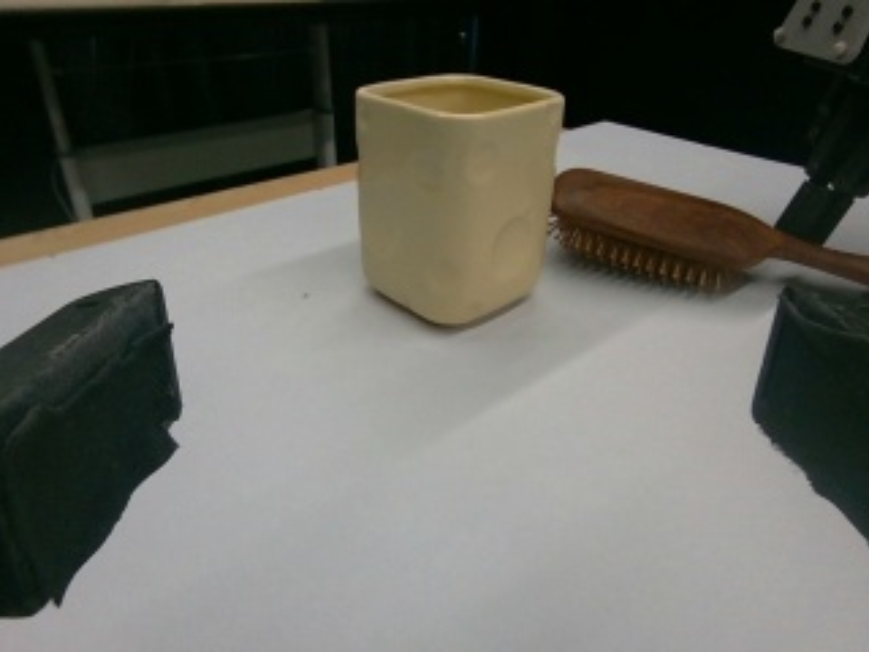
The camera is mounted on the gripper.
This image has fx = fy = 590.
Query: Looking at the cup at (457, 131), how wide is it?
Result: Roughly 9.6cm
